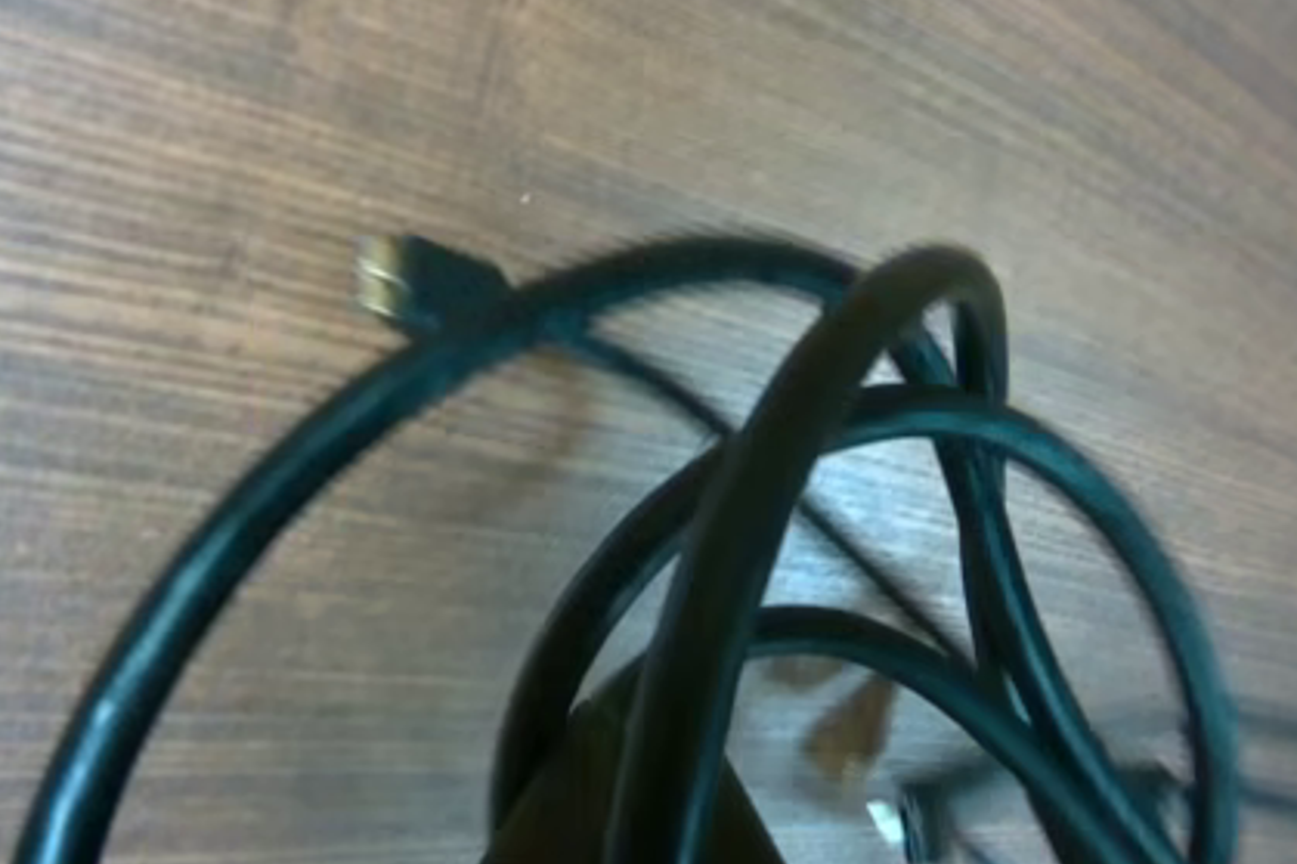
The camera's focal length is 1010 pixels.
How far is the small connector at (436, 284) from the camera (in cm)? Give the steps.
Actual size ≈ 2.8 cm
Endpoints: (357, 284), (509, 284)
Apparent size = 509 - 357 = 152 px
Depth = focal length · actual size / apparent size = 1010 · 2.8 / 152 = 18.6 cm
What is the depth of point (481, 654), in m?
0.202
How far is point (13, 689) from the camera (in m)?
0.161
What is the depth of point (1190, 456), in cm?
31.8
